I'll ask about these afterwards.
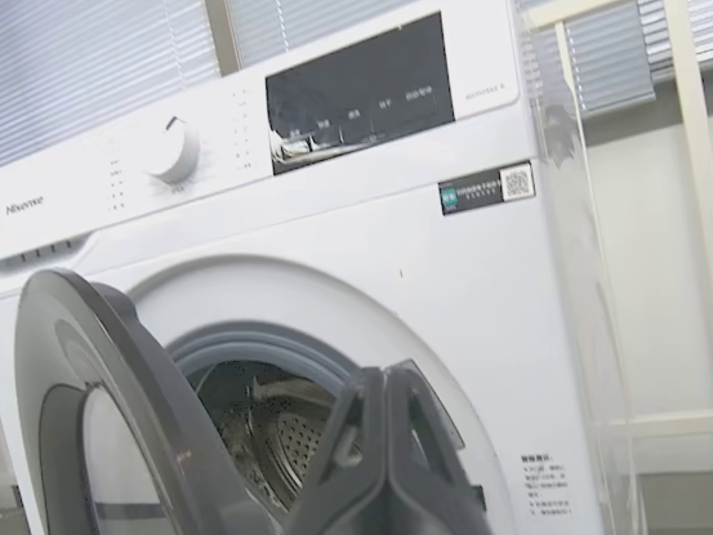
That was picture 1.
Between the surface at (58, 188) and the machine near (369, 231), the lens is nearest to the machine near (369, 231).
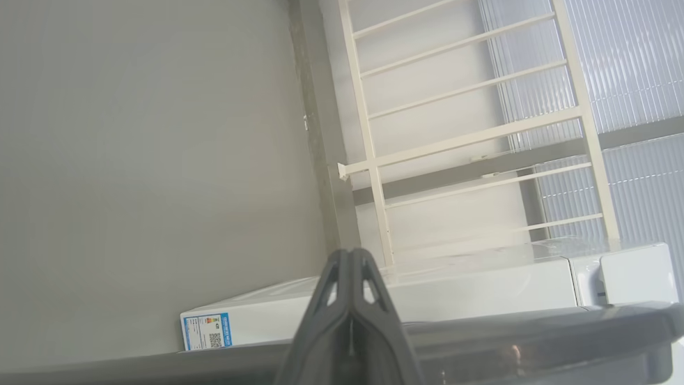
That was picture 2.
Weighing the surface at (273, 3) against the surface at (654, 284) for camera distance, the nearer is the surface at (654, 284).
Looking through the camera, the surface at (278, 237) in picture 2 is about 36.8 inches away.
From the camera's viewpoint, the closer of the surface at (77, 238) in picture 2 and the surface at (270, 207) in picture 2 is the surface at (77, 238) in picture 2.
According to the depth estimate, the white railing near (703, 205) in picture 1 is 38.5 inches from the camera.
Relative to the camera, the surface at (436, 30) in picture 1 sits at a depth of 17.6 inches.
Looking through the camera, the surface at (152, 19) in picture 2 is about 27.4 inches away.
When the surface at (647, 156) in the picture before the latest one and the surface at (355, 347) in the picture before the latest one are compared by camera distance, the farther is the surface at (647, 156) in the picture before the latest one.
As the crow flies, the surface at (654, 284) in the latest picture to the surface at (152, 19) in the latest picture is 37.0 inches.
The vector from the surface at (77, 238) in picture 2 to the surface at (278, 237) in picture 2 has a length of 19.3 inches.
